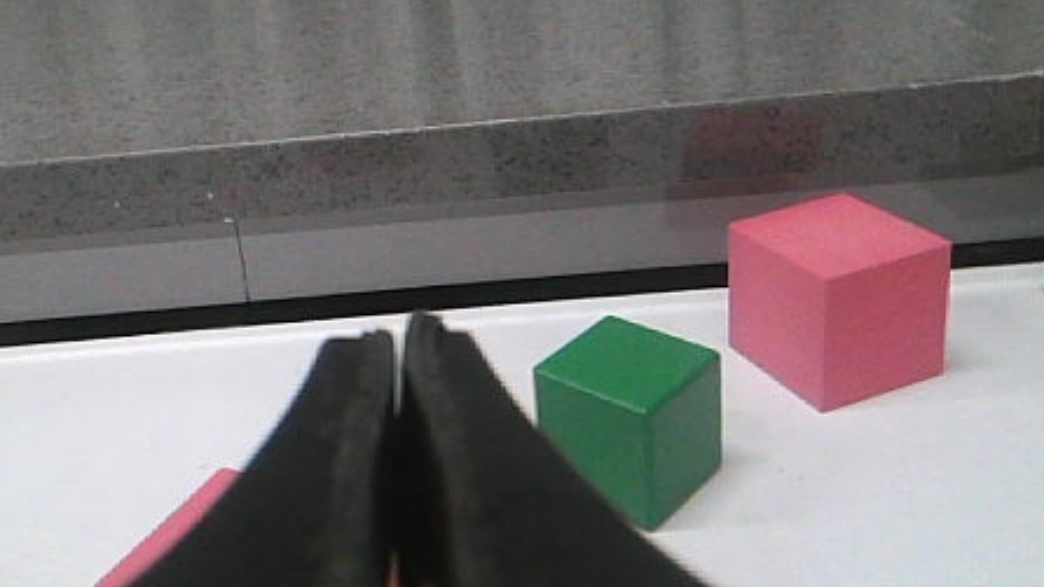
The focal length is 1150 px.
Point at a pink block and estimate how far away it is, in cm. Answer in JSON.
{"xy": [839, 281], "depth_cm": 43.7}
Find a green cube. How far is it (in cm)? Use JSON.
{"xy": [630, 394], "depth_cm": 39.4}
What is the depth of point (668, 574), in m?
0.074
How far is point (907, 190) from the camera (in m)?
0.536
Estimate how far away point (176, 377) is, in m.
0.532
